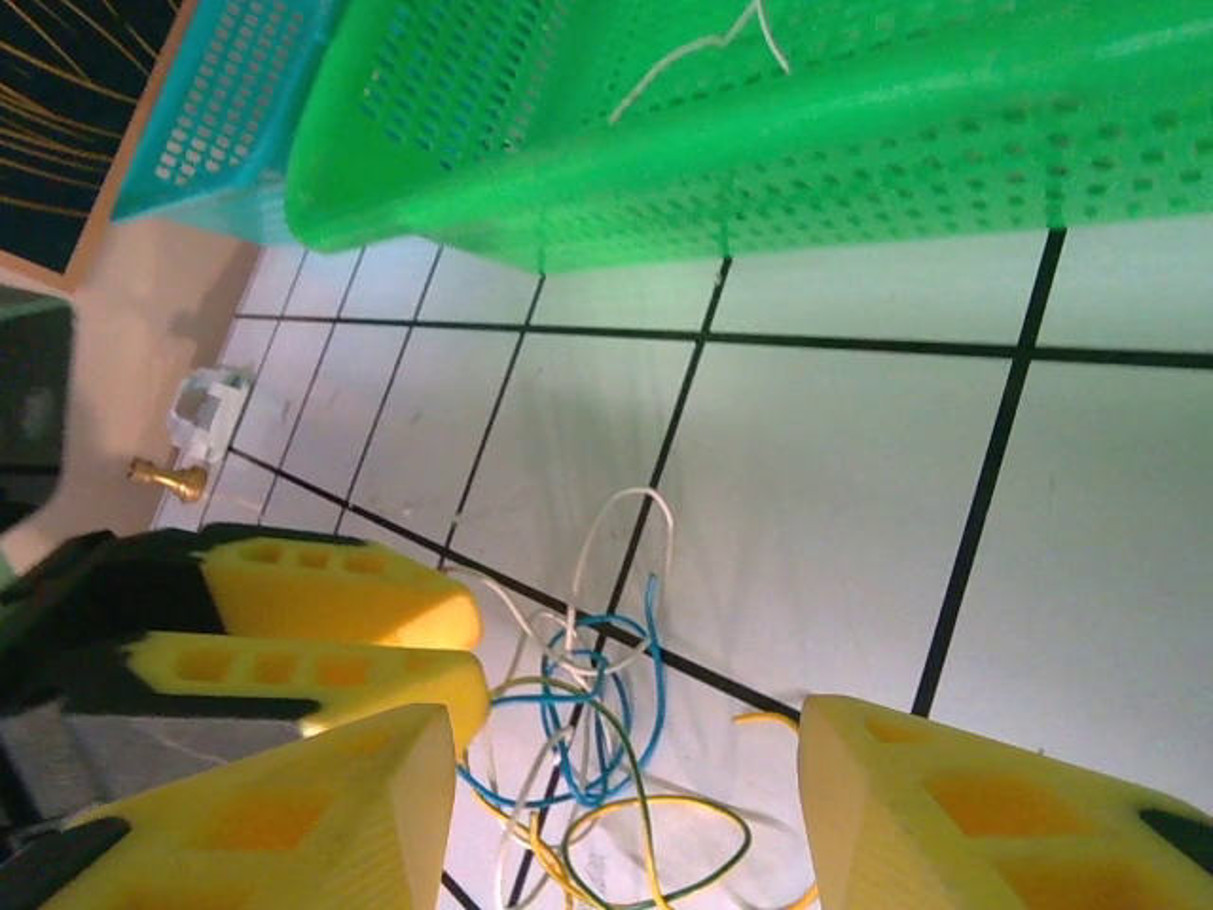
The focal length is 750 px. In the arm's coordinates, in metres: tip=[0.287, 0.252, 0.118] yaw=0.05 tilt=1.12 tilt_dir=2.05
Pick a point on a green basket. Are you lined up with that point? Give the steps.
Green basket: pixel (923, 118)
Spot straight below the gripper: (936, 788)
Gap right in the image ~ 0.053 m
Gap up in the image ~ 0.075 m
Image right, in the arm's axes = (cos(yaw), sin(yaw)) = (cos(0.05), sin(0.05)) = (0.999, 0.050)
Image up, in the arm's axes = (-sin(yaw), cos(yaw)) = (-0.050, 0.999)
Move = gap right * image right + gap up * image up = 0.053 * (0.999, 0.050) + 0.075 * (-0.050, 0.999) = (0.049, 0.078) m
New position = tip + move = (0.287, 0.252) + (0.049, 0.078) = (0.336, 0.330) m
Length of the move = sqrt(0.049**2 + 0.078**2) = 0.092 m
Lined up (within 0.02 m)? 0.092 >= 0.02, so no
